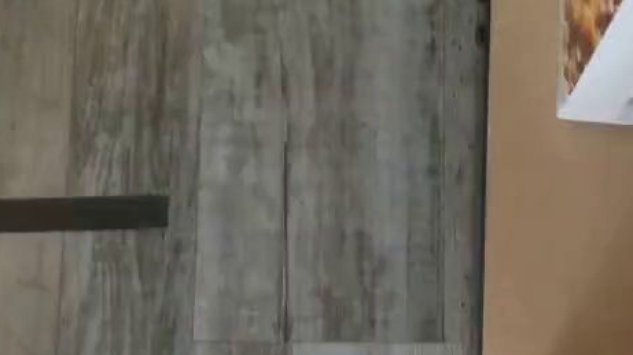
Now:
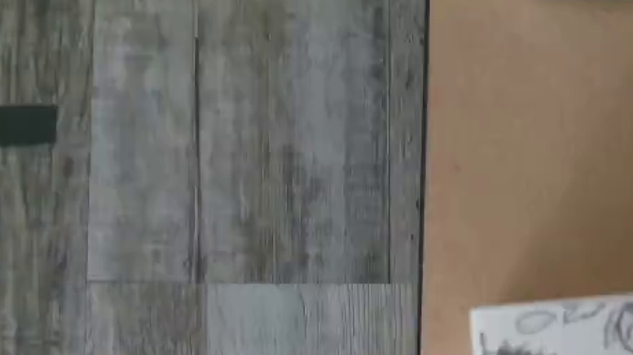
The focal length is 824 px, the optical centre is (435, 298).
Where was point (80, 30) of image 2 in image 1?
[188, 134]
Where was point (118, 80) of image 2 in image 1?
[220, 175]
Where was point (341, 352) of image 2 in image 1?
out of view
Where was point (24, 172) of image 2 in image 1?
[140, 250]
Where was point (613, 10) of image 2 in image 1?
[631, 134]
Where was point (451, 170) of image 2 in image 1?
[506, 257]
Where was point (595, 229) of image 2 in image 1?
[620, 304]
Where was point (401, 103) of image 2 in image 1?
[452, 195]
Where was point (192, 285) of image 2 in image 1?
[281, 345]
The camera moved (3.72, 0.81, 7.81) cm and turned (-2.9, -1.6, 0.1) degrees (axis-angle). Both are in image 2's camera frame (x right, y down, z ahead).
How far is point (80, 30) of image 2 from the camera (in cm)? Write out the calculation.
Same point in image 1: (188, 134)
Lens distortion: small
Without the rotation = (188, 134) rotated by (2.9, 1.6, -0.1) degrees = (210, 92)
Parallax in x = 210 - 80 = 130 px
Pixels from centre = 210 - 435 = -225 px
Depth = (focal length × move right - pixels from centre × move ahead) / parallax = (824 × 3.72 - (-225) × 7.81) / 130 = (3065.28 - (-1757.25)) / 130 = 4822.53 / 130 = 37.1 cm
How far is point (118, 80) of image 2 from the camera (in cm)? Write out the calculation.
Same point in image 1: (220, 175)
Lens distortion: small
Without the rotation = (220, 175) rotated by (2.9, 1.6, -0.1) degrees = (242, 133)
Parallax in x = 242 - 118 = 124 px
Pixels from centre = 242 - 435 = -193 px
Depth = (focal length × move right - pixels from centre × move ahead) / parallax = (824 × 3.72 - (-193) × 7.81) / 124 = (3065.28 - (-1507.33)) / 124 = 4572.61 / 124 = 36.9 cm
